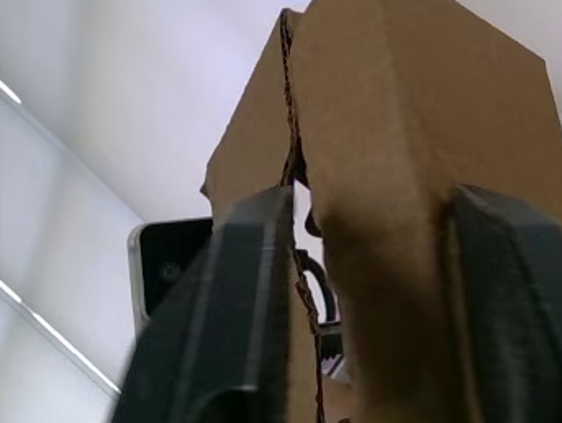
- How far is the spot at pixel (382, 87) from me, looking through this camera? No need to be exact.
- 10 cm
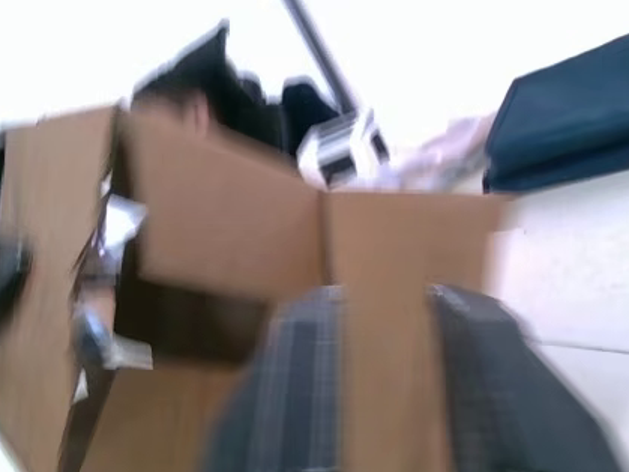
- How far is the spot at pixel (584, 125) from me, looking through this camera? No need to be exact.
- 47 cm
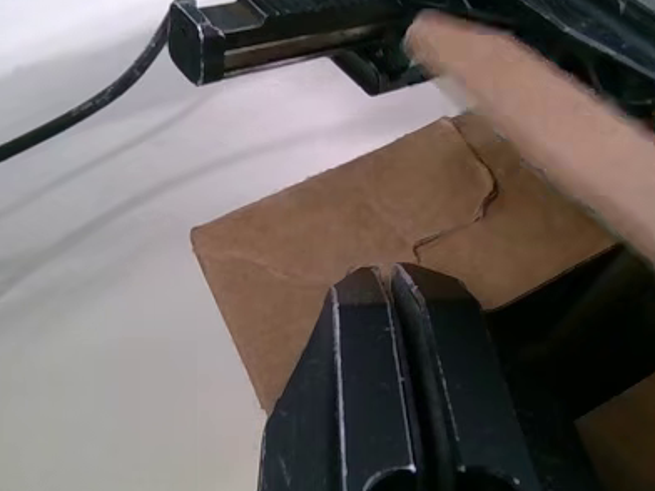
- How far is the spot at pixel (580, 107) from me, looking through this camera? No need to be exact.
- 9 cm
